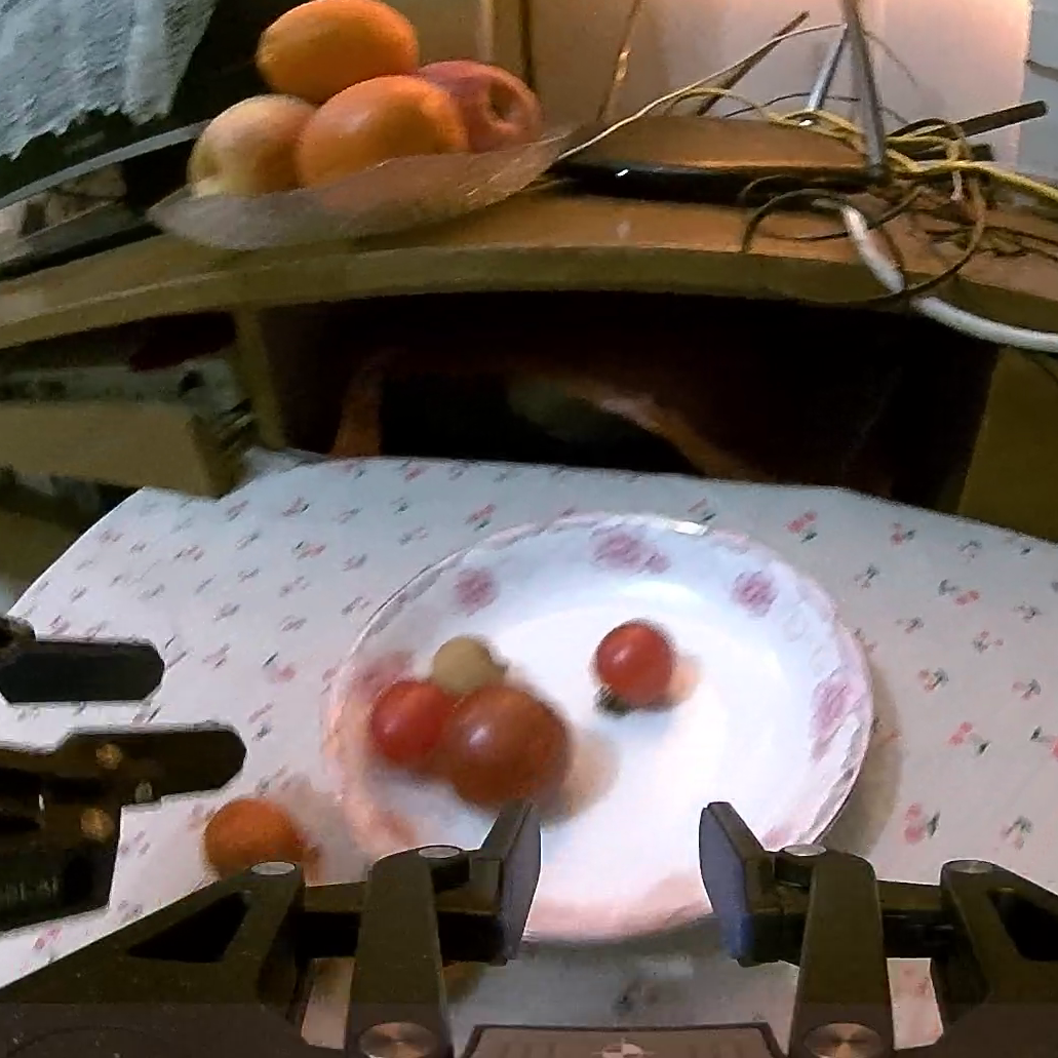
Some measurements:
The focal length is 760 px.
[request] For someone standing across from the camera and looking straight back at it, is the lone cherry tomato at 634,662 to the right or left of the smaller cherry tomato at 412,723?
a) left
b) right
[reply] a)
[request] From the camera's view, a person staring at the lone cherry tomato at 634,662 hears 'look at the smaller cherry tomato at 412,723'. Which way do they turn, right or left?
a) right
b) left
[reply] b)
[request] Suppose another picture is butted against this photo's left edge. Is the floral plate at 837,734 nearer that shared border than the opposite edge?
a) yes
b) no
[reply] b)
